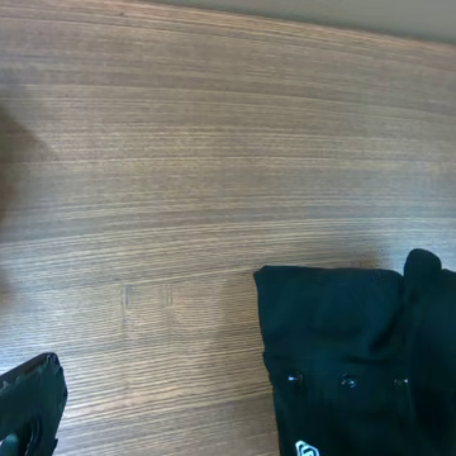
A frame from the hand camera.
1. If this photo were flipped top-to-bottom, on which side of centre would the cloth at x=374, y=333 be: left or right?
right
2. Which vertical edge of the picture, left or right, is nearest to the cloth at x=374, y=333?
right
